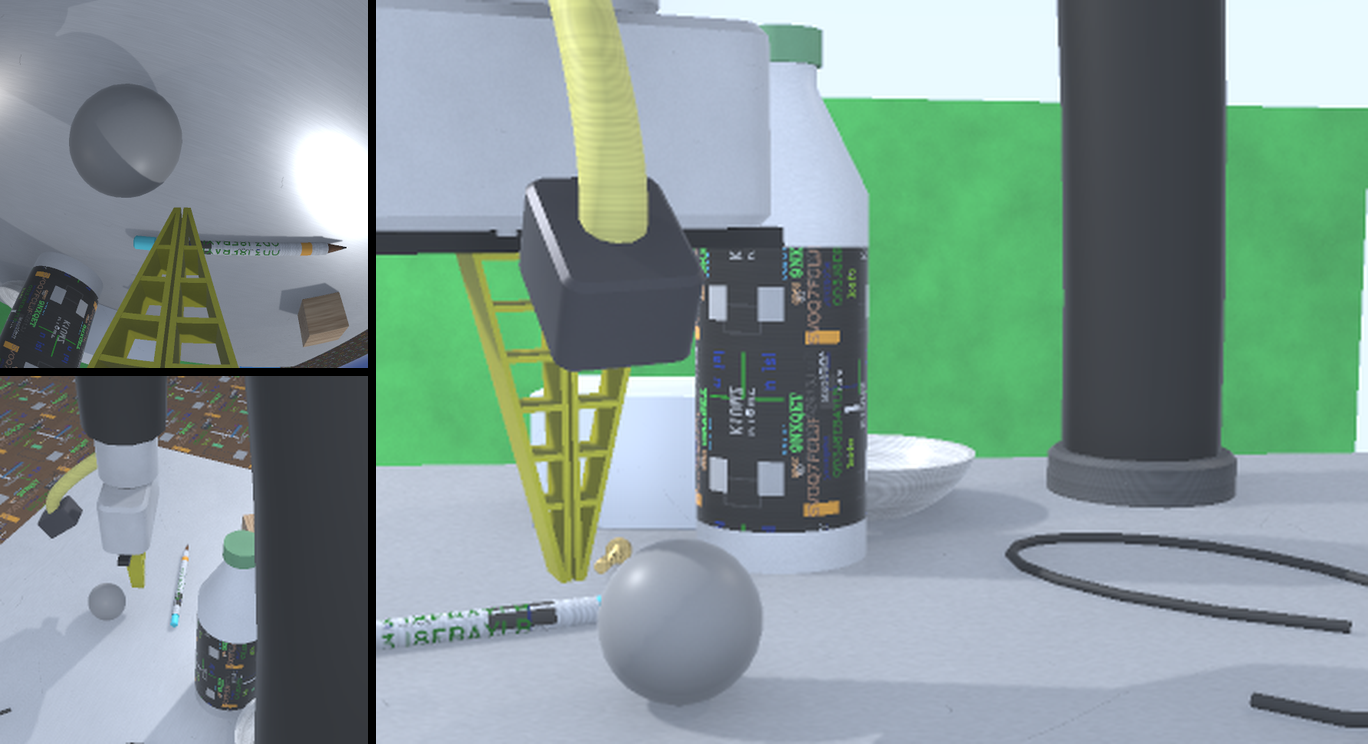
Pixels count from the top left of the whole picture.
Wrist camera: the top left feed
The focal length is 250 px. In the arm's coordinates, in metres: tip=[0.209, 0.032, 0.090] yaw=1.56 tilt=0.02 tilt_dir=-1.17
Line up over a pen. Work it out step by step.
Pen: at (252, 248)
Spot straight below the gripper: (188, 181)
Offset right in the image: about 0.036 m
Offset up in the image: about -0.044 m
Image right, in the arm's axes = (cos(yaw), sin(yaw)) = (cos(1.56), sin(1.56)) = (0.011, 1.000)
Image up, in the arm's axes = (-sin(yaw), cos(yaw)) = (-1.000, 0.011)
Move = offset right * image right + offset up * image up = 0.036 * (0.011, 1.000) + (-0.044) * (-1.000, 0.011) = (0.044, 0.036) m
New position = tip + move = (0.209, 0.032) + (0.044, 0.036) = (0.253, 0.068) m
Distance to move = sqrt(0.044^2 + 0.036^2) = 0.057 m
Lined up to begin with (within 0.02 m)? 0.057 >= 0.02, so no
